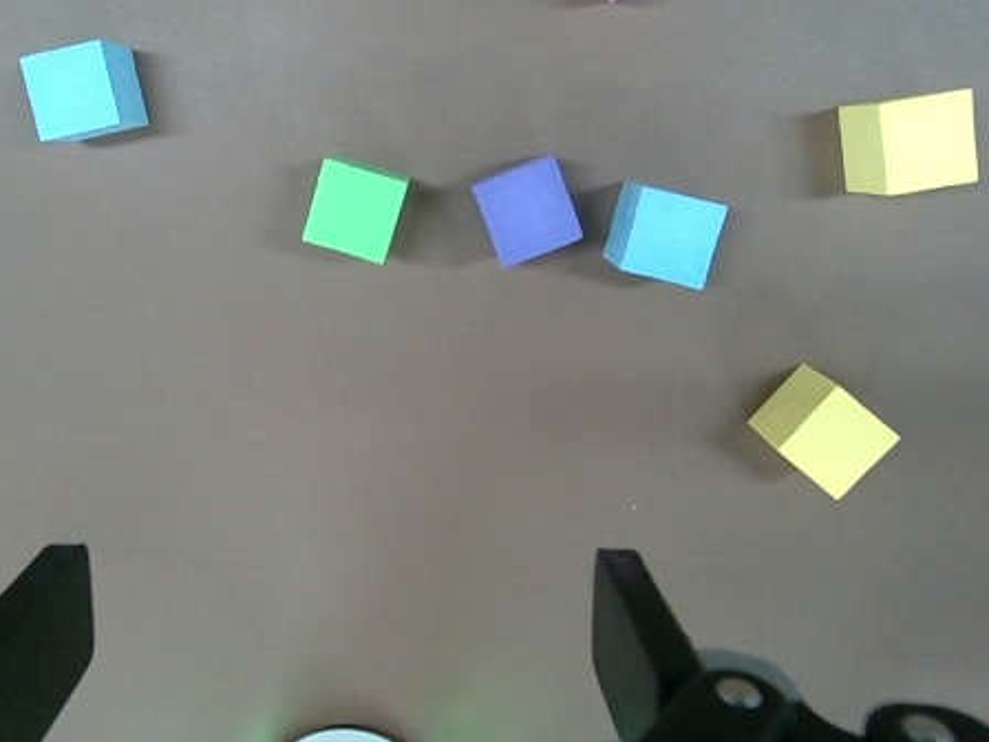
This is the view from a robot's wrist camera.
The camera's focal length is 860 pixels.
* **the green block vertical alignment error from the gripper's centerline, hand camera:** 7.3 centimetres up
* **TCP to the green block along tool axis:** 43.5 centimetres
